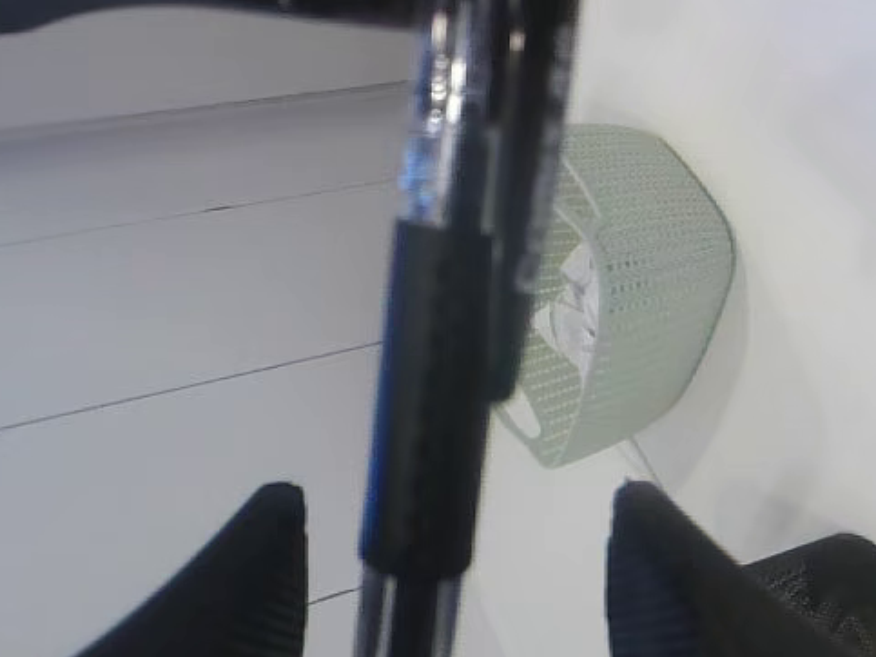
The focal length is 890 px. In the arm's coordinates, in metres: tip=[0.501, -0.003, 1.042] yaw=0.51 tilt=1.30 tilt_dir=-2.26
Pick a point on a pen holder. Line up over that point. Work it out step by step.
Pen holder: at (846, 587)
Spot straight below the gripper: right of the picture
Offset right in the picture ~ -0.102 m
Offset up in the picture ~ -0.277 m
Picture right, in the arm's axes = (cos(yaw), sin(yaw)) = (cos(0.51), sin(0.51)) = (0.873, 0.488)
Picture up, in the arm's axes = (-sin(yaw), cos(yaw)) = (-0.488, 0.873)
Move = offset right * picture right + offset up * picture up = -0.102 * (0.873, 0.488) + (-0.277) * (-0.488, 0.873) = (0.046, -0.292) m
Target = tip + move = (0.501, -0.003) + (0.046, -0.292) = (0.547, -0.295) m
Distance to move = sqrt(0.046**2 + (-0.292)**2) = 0.296 m
Lined up already (within 0.02 m)? 0.296 >= 0.02, so no
